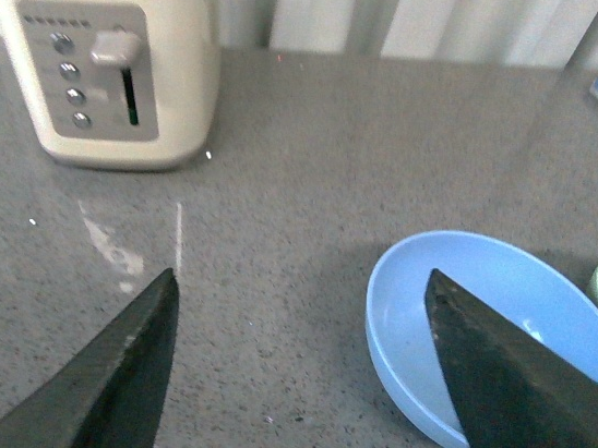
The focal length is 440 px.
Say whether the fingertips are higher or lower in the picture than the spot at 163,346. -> higher
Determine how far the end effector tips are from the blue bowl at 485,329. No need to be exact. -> around 4 centimetres
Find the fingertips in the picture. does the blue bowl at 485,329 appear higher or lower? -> lower
